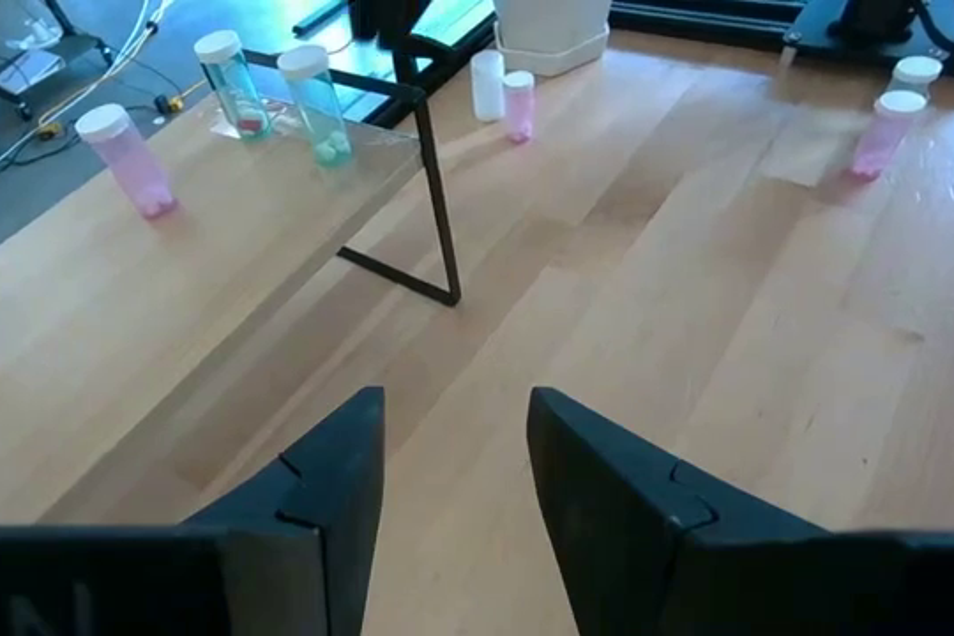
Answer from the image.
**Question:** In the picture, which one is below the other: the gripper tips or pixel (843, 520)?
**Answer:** Pixel (843, 520).

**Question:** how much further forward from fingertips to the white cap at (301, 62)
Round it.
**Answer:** About 24 cm.

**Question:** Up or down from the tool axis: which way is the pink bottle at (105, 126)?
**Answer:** Up.

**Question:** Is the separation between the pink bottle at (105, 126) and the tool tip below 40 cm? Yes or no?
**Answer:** Yes.

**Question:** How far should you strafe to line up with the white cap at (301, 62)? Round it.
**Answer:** Left: 7 cm.

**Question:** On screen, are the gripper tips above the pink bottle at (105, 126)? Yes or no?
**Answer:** No.

